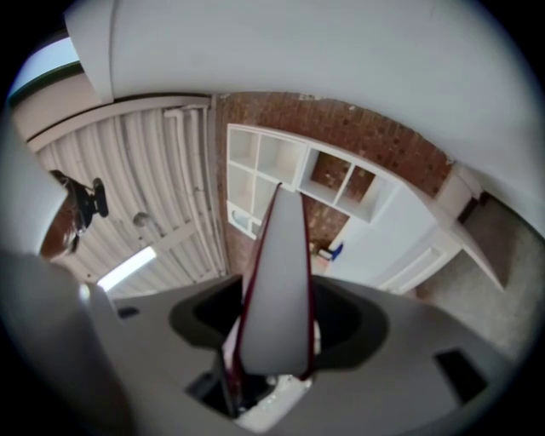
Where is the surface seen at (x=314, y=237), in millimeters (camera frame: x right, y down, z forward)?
(455, 259, 1377)

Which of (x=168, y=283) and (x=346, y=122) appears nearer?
(x=346, y=122)

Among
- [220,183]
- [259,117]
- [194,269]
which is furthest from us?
[194,269]

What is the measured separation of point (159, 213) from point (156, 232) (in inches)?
14.08

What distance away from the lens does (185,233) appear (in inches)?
82.52

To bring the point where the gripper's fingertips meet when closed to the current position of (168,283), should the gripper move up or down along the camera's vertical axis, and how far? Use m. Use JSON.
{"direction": "down", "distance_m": 1.504}

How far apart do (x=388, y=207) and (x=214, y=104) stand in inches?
79.25

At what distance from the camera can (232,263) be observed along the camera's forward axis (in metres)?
3.21

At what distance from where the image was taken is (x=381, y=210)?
610 millimetres

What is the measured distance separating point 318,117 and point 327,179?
51.2 cm

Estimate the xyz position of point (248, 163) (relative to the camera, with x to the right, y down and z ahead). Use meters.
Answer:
(-0.242, -0.480, 1.143)

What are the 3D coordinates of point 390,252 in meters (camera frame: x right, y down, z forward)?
(0.496, 0.164, 0.420)

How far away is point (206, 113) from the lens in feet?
3.86

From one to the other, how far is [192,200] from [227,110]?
1449 millimetres

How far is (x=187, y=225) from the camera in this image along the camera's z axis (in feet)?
6.81

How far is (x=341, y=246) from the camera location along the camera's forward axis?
109.6cm

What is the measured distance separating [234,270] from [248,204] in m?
2.72

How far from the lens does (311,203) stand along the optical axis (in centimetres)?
122.5

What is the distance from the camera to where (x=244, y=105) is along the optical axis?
1.11m

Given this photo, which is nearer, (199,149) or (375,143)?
(375,143)

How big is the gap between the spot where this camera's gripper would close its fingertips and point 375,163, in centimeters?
109.1

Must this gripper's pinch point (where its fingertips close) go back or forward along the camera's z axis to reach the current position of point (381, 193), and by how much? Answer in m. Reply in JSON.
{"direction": "forward", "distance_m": 0.585}

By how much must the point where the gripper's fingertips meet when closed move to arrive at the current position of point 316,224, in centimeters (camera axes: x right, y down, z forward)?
(45.1, 5.6, 118.8)

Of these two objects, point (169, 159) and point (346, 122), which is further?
point (169, 159)

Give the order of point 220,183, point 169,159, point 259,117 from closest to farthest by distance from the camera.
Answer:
1. point 259,117
2. point 169,159
3. point 220,183

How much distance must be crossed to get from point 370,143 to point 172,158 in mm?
2167

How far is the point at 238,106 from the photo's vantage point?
115.5cm
